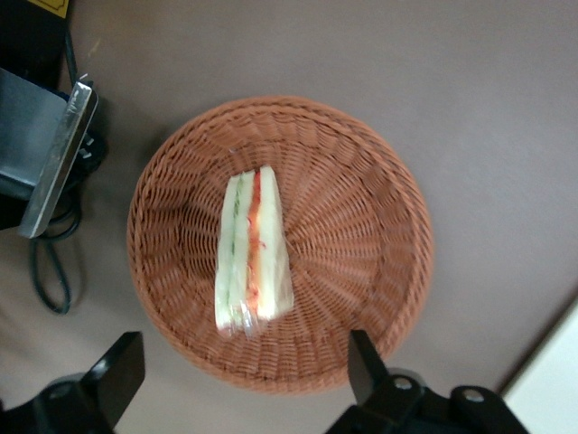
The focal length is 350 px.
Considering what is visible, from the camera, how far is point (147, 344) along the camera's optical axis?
0.434 metres

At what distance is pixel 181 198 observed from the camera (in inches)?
14.50

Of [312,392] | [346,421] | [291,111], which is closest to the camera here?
[346,421]

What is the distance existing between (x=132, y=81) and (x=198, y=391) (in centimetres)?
37.1

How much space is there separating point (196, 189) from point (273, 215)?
0.109 metres

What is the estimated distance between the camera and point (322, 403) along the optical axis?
16.56 inches

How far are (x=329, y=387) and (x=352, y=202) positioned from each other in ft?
0.612

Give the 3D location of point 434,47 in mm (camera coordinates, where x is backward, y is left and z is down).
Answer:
(-328, -135, -164)

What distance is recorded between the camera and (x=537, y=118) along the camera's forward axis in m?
0.329

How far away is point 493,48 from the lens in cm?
32.2

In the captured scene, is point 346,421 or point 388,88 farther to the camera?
point 388,88

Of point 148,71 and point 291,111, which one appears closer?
point 291,111

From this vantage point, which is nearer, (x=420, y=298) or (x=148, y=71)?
(x=420, y=298)

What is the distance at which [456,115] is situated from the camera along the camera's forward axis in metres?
0.337

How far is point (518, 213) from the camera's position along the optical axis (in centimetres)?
34.9

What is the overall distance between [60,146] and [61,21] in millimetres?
145

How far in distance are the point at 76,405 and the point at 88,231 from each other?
367mm

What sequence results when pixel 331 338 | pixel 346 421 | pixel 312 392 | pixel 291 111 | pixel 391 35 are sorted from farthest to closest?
1. pixel 331 338
2. pixel 312 392
3. pixel 391 35
4. pixel 291 111
5. pixel 346 421

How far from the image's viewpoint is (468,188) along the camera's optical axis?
0.350 metres

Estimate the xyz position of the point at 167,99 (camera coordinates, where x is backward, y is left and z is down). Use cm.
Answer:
(-36.7, 13.0, -12.9)

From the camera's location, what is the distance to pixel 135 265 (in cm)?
35.1

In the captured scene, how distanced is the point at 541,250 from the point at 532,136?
4.53 inches

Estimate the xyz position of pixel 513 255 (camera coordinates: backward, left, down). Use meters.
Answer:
(-0.358, -0.228, 0.035)
